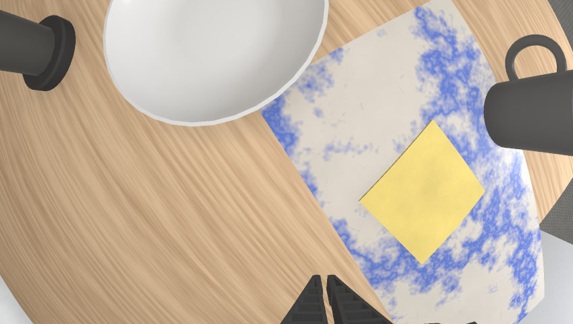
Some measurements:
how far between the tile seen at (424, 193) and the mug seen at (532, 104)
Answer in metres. 0.129m
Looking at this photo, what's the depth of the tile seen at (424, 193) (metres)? 0.223m
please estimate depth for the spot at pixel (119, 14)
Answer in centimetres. 17.8cm
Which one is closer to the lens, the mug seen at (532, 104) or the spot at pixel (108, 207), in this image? the mug seen at (532, 104)
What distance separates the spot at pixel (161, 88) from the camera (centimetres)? 20.0cm
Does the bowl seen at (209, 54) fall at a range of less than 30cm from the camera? yep
